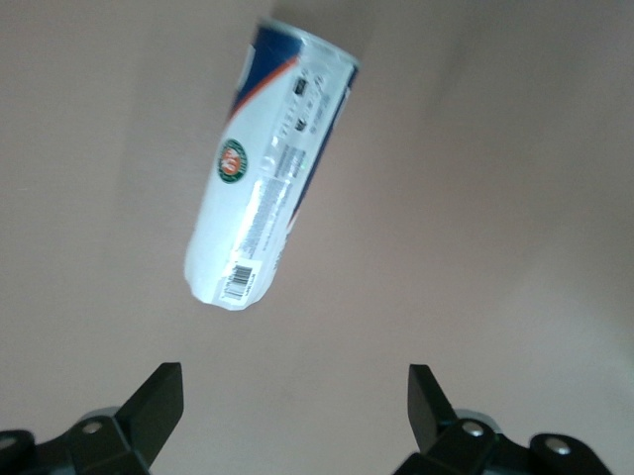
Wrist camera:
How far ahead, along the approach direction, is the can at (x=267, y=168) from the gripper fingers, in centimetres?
approx. 10.1 centimetres

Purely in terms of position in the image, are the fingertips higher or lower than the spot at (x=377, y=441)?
higher

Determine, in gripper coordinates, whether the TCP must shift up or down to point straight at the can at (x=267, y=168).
up

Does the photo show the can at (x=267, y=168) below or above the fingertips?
above

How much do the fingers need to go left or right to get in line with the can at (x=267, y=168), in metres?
left 0.025 metres

